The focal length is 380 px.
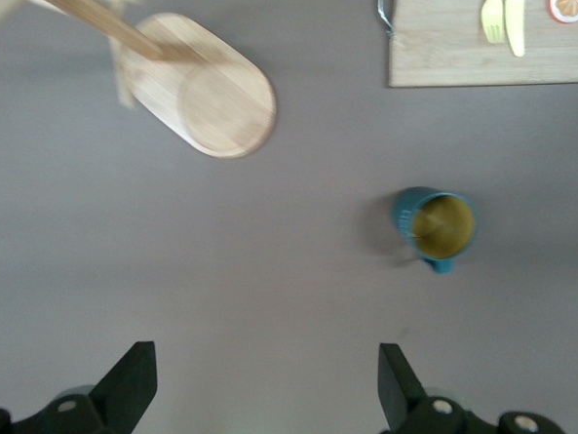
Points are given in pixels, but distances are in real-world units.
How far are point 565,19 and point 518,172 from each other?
0.193 metres

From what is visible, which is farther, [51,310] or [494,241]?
[51,310]

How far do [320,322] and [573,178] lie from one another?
414mm

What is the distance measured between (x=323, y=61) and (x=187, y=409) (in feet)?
1.867

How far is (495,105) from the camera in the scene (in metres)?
0.511

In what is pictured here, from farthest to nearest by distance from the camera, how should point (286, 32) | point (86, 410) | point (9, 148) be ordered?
point (9, 148), point (286, 32), point (86, 410)

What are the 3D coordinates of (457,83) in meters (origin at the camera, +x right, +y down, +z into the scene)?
(0.221, -0.175, 0.494)

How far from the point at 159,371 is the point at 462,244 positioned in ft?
1.601

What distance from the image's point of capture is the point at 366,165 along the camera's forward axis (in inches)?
20.87

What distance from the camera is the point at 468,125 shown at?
1.694 feet

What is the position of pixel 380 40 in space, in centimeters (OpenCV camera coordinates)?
(12.2, -23.4, 50.1)

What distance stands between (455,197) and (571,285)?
0.265 meters

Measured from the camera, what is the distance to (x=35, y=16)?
510mm

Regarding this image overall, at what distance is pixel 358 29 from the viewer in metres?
0.499

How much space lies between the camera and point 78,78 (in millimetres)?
522

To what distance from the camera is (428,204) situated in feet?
1.745

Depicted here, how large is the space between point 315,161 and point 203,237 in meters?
0.197

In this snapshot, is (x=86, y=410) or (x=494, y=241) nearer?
(x=86, y=410)

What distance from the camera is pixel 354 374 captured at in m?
0.586

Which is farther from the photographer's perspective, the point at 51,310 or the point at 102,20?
the point at 51,310

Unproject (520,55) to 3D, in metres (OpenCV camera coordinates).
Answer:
(0.298, -0.208, 0.482)

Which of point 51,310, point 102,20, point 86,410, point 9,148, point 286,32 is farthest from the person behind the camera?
point 51,310

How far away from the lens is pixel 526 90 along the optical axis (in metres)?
0.506
